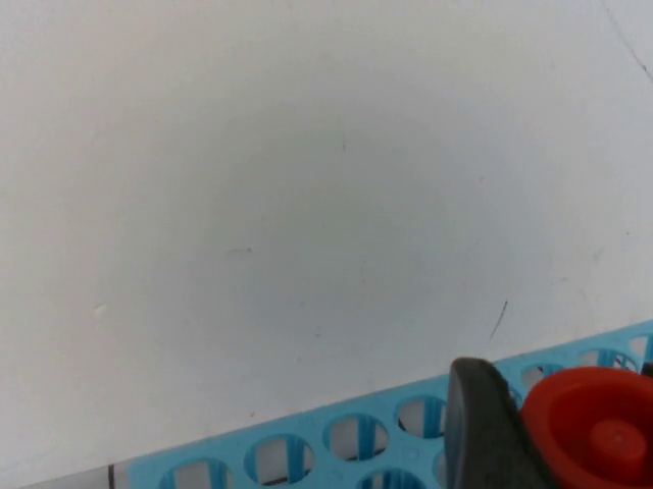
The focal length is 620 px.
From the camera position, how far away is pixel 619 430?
10.9 centimetres

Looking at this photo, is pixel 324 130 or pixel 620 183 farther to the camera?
pixel 620 183

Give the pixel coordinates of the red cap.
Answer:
(602, 429)

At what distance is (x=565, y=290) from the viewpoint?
409 mm

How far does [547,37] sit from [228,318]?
223 millimetres

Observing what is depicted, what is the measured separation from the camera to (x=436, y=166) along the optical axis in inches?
13.14

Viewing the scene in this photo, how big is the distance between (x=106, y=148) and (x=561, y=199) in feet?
0.844

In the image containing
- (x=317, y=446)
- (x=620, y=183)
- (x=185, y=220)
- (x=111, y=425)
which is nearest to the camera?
(x=317, y=446)

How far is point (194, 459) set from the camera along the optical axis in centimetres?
26.1

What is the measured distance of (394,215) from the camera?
338mm

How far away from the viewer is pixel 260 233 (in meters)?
0.316

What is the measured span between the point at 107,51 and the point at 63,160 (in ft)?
0.167

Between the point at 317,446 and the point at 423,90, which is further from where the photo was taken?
the point at 423,90

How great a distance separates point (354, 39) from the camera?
0.290 meters

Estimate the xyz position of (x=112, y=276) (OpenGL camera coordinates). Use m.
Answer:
(-0.104, -0.013, -0.301)

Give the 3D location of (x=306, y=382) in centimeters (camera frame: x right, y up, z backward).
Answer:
(-1.3, -7.8, -36.5)

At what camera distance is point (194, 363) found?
33.7 centimetres
